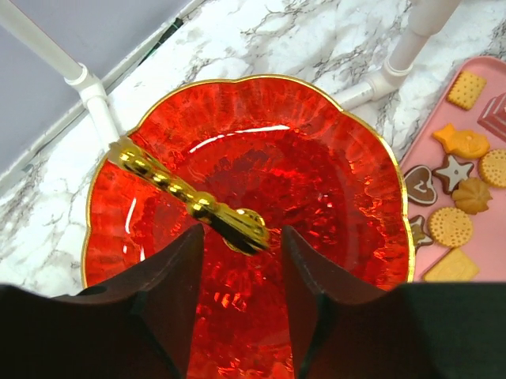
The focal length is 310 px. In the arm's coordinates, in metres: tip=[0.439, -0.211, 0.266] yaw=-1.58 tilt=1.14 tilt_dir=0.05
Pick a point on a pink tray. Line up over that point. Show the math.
Pink tray: at (485, 248)
Where the gripper would land: (271, 258)
Error right in the image ≈ 0.251 m
Error up in the image ≈ 0.011 m
Image right, in the arm's axes = (cos(yaw), sin(yaw)) = (cos(-1.58), sin(-1.58)) = (-0.009, -1.000)
Image up, in the arm's axes = (-sin(yaw), cos(yaw)) = (1.000, -0.009)
Move = error right × image right + error up × image up = 0.251 × (-0.009, -1.000) + 0.011 × (1.000, -0.009) = (0.009, -0.251) m
New position = tip + move = (0.439, -0.211) + (0.009, -0.251) = (0.448, -0.462) m
Length of the move = √(0.009² + (-0.251)²) = 0.251 m
Lined up before the move (within 0.02 m)? 0.251 ≥ 0.02, so no
